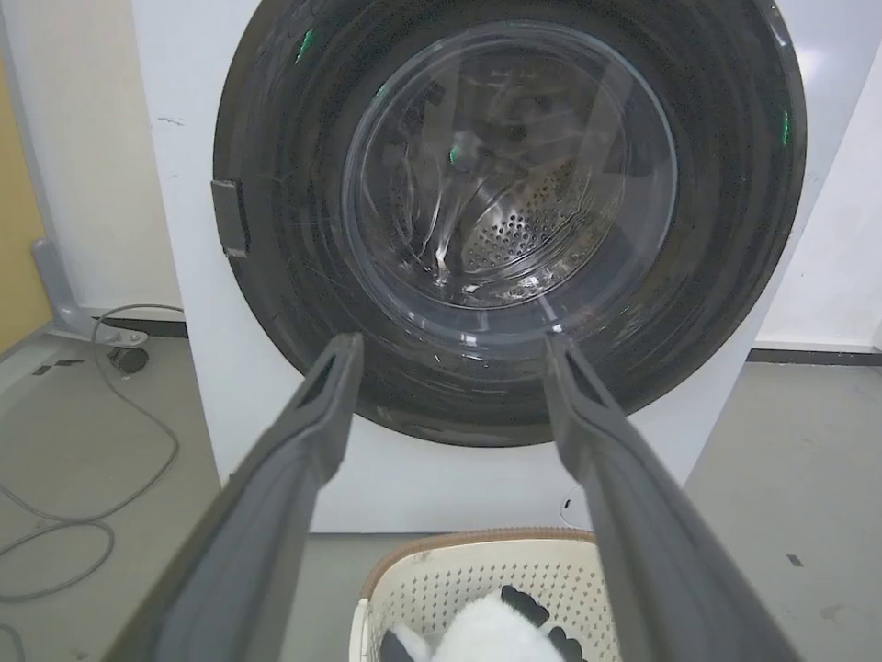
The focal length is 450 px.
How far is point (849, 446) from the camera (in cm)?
90.8
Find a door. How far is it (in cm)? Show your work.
Pixel: (721, 231)
Opposite edges: (218, 223), (792, 223)
Apparent size = 792 - 218 = 574 px
Physical size ≈ 48.9 cm
Distance from the camera = focal length × physical size / apparent size = 450 × 48.9 / 574 = 38.3 cm
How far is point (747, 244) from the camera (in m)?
0.40
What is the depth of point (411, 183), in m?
0.44
